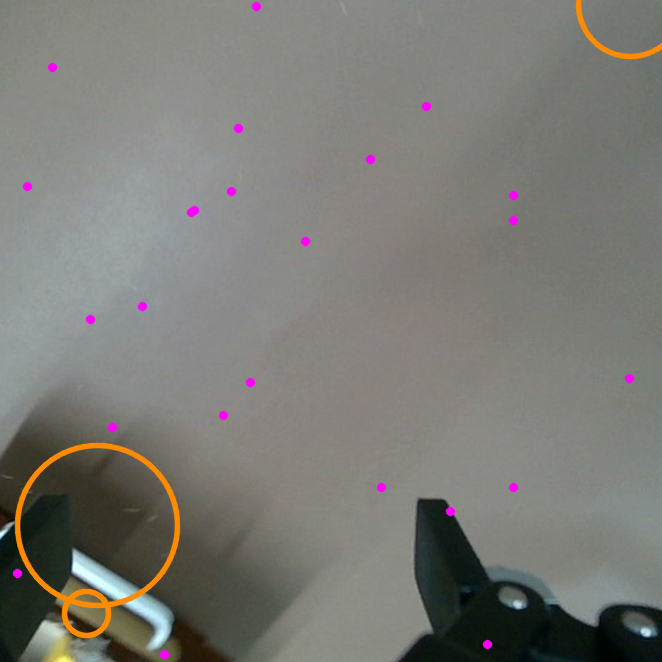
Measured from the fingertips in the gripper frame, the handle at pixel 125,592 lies 122 millimetres to the left, 222 millimetres down and 302 millimetres forward.
